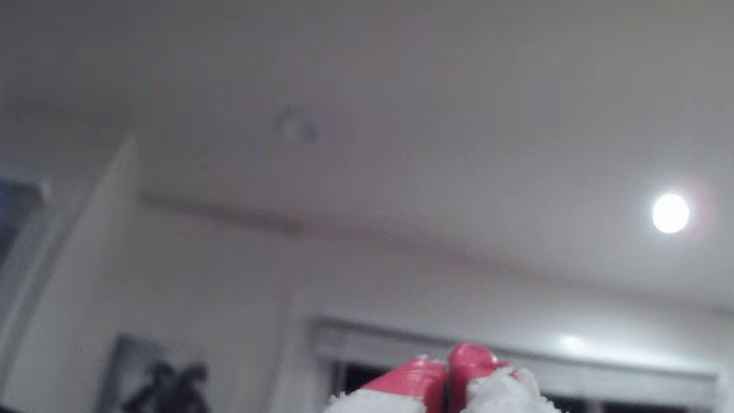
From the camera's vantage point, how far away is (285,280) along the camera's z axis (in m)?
1.896

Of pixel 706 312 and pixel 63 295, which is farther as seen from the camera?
pixel 706 312

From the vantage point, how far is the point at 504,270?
78.12 inches

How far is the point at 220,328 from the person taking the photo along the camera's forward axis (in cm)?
176.6

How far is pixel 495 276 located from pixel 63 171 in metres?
1.424

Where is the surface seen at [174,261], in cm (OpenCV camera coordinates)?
(-61.1, 17.1, 188.8)

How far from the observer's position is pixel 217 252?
6.324 ft

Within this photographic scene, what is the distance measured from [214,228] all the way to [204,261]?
130 millimetres

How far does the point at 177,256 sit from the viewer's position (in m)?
1.900

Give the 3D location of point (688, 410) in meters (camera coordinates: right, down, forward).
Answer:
(1.061, 0.668, 1.717)

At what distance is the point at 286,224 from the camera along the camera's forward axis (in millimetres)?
2023

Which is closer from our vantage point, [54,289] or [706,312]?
[54,289]

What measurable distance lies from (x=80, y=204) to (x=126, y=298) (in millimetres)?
335

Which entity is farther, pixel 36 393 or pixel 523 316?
pixel 523 316

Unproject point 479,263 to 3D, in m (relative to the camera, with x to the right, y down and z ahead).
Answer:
(0.363, 0.185, 1.992)

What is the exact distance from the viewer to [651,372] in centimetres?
174.7

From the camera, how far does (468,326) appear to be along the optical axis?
1.844 meters

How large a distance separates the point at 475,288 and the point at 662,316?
70.3cm

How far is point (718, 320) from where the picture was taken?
1957 millimetres

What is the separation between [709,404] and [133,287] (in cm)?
191.1

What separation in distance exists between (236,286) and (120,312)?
38.4cm
